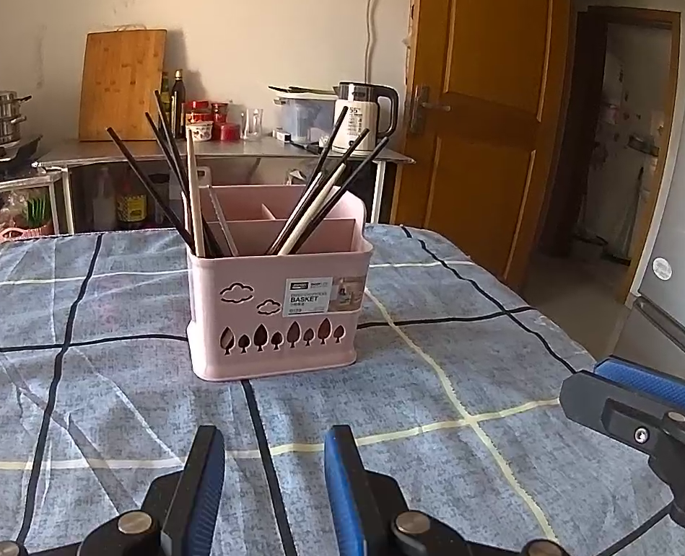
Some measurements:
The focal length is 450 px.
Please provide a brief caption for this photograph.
Pink chopstick holder on a table
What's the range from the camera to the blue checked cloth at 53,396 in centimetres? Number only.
29
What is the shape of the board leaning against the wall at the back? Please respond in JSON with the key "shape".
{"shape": "rectangular"}
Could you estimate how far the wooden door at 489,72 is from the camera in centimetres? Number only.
154
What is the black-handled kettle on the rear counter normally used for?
Boiling water
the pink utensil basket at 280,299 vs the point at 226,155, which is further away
point at 226,155
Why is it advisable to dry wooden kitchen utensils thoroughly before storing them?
Drying them thoroughly helps to prevent mould and warping.
